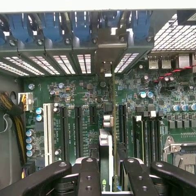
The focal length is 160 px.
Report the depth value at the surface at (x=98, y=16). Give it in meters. The depth is 0.114 meters.
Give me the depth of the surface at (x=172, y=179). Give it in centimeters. Somewhere near 8.9 centimeters.
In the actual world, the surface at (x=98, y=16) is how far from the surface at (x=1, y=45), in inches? Best guess: 2.9 inches.
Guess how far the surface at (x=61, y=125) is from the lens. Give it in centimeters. I'd say 22.1 centimeters.
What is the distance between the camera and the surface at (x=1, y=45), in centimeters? About 11.7 centimeters from the camera.
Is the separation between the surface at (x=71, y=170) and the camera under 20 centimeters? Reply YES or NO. YES
